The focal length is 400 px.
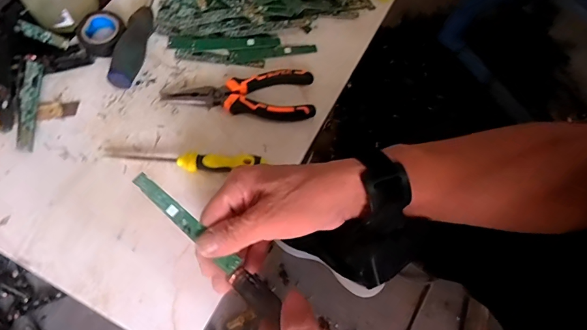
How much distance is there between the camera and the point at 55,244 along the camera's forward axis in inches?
13.82

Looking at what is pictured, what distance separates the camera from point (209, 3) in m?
0.465

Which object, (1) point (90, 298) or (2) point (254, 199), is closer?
(2) point (254, 199)

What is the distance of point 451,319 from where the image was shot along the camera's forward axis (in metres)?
0.742

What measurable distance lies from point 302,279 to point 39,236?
1.653 ft

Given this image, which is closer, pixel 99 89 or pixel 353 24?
pixel 99 89

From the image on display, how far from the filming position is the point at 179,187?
382 mm

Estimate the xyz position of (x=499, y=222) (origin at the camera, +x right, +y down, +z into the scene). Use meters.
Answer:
(0.168, 0.046, 0.325)

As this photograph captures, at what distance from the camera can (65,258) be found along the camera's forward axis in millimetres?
348

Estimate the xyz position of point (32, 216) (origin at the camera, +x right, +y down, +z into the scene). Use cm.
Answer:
(-23.5, 4.6, 36.0)

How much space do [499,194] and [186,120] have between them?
11.75 inches

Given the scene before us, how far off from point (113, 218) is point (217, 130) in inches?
5.09

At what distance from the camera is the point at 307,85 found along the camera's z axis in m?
0.441

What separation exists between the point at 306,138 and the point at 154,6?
9.74 inches

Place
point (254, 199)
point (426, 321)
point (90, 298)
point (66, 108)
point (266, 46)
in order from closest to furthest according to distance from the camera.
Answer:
point (254, 199) < point (90, 298) < point (66, 108) < point (266, 46) < point (426, 321)

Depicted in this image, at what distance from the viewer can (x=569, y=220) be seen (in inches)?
12.56

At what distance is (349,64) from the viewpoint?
1.529 feet

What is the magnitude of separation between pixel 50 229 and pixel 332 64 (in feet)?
1.087

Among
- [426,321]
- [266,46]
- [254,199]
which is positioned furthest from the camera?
[426,321]

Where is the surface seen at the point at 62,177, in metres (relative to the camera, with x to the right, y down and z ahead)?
(-0.218, 0.012, 0.377)

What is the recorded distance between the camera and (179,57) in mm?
444

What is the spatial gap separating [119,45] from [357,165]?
0.276 m
